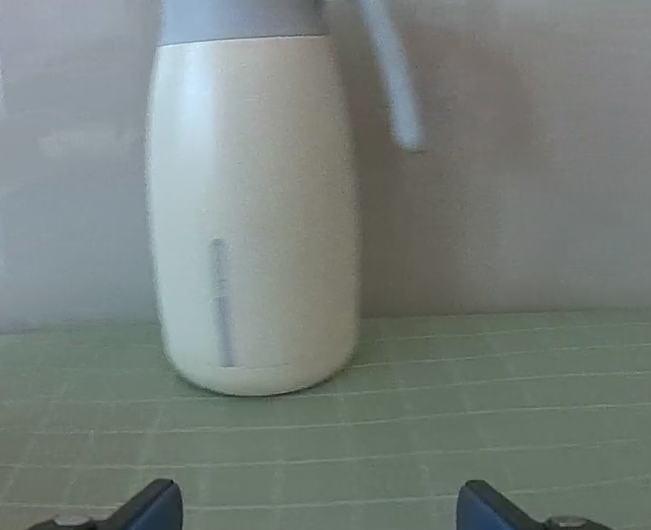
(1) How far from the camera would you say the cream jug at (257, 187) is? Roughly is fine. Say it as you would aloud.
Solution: thirty-four centimetres
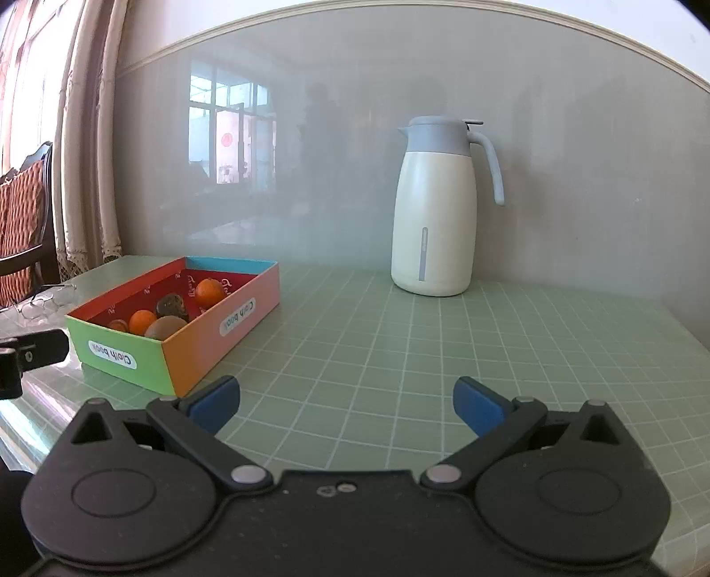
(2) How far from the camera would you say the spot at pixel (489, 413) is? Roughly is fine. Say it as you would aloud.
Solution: ten centimetres
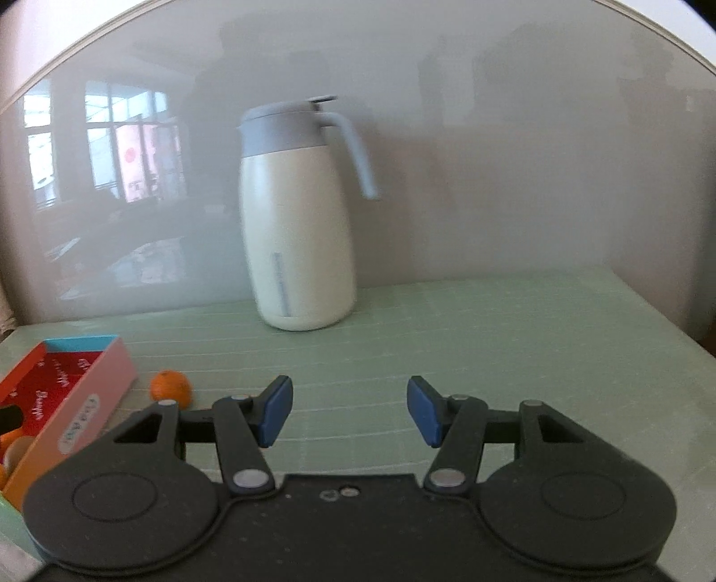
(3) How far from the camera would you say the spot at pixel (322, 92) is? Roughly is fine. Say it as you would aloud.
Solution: thirty-nine centimetres
